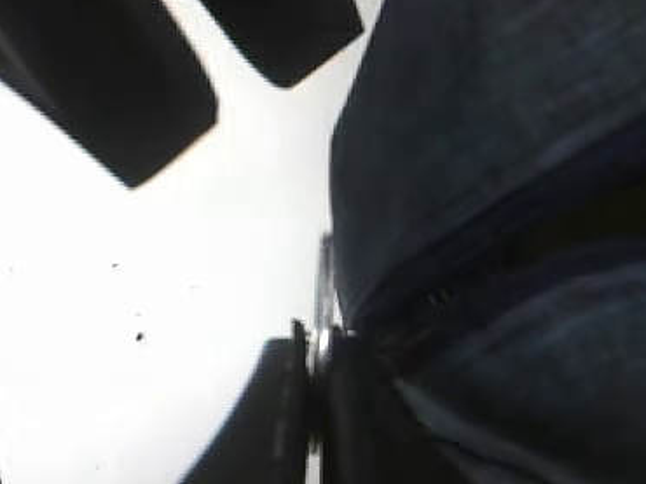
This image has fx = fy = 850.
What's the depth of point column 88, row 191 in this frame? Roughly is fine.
Roughly 14 inches from the viewpoint.
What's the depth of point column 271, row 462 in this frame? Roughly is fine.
Roughly 3 inches from the viewpoint.
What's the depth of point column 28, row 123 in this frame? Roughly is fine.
Roughly 15 inches from the viewpoint.
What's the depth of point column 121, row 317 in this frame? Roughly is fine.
Roughly 13 inches from the viewpoint.
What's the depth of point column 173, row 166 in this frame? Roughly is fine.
Roughly 14 inches from the viewpoint.
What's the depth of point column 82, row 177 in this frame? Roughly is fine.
Roughly 14 inches from the viewpoint.
